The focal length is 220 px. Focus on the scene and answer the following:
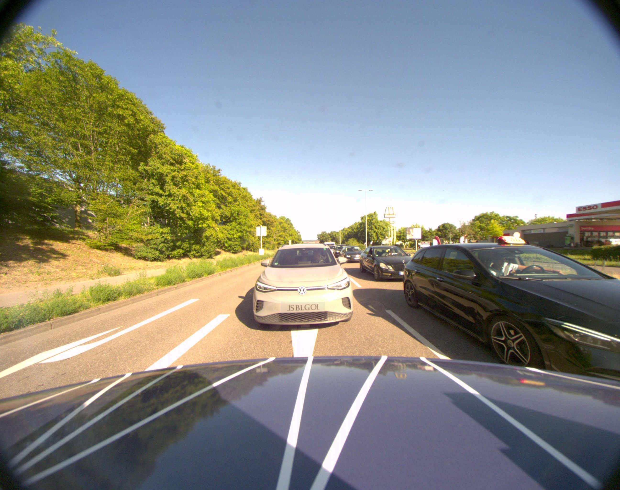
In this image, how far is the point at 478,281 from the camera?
3937 mm

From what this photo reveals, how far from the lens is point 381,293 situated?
7267 mm

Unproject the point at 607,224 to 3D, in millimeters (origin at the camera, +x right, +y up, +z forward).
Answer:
(46642, 3678, 34300)

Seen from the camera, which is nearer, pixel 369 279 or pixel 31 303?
pixel 31 303

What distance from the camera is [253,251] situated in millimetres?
40641

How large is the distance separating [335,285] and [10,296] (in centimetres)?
1060

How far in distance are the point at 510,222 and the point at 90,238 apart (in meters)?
84.9

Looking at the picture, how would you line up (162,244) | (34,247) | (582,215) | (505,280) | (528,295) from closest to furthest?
(528,295) < (505,280) < (34,247) < (162,244) < (582,215)

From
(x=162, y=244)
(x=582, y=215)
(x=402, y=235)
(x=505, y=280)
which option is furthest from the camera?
(x=402, y=235)

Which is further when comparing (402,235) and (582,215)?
(402,235)

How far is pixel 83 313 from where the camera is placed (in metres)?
5.30

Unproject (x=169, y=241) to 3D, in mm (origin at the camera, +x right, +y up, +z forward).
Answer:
(-9422, 406, 14460)

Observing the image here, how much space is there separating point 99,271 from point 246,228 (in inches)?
767

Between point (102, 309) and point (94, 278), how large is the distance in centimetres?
583

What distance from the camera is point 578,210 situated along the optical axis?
28.4 m

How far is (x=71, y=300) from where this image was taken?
259 inches

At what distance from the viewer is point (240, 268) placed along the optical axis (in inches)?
647

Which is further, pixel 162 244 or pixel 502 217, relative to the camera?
pixel 502 217

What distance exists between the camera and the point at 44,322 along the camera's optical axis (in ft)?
14.9

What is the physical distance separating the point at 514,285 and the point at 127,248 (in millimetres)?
19961

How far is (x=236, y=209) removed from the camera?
27.3 metres

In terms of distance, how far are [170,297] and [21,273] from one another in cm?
632

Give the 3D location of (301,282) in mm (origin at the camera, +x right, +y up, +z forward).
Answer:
(-183, -655, 4040)
